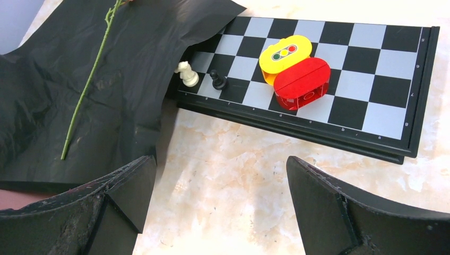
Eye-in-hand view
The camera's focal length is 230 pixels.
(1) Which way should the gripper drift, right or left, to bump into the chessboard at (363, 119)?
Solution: Right.
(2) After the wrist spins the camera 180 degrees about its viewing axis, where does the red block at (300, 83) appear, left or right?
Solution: Left.
